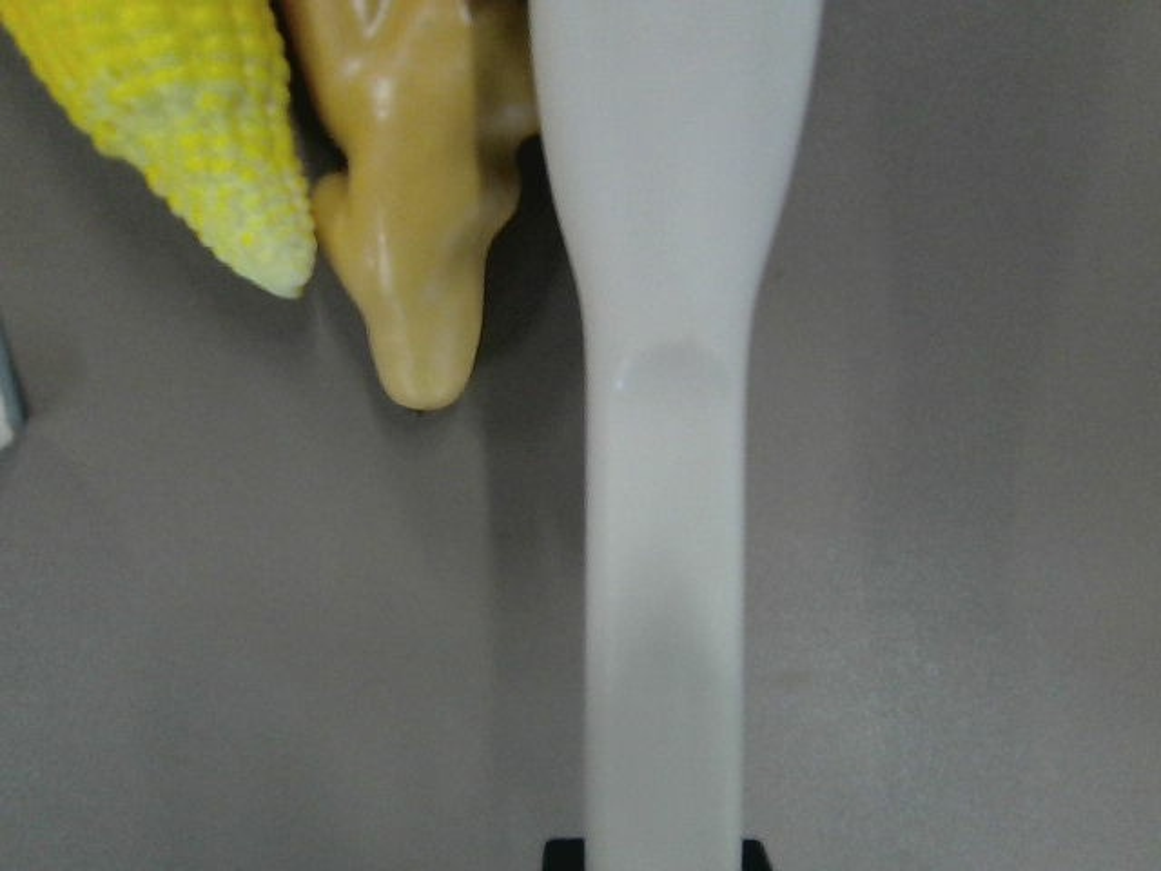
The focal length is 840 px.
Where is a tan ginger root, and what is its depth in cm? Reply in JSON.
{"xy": [421, 82], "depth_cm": 14.1}
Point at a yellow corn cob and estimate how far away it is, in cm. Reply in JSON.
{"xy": [175, 82], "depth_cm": 13.7}
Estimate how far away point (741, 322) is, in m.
0.112
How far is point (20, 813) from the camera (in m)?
0.221
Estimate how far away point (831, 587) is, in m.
0.199
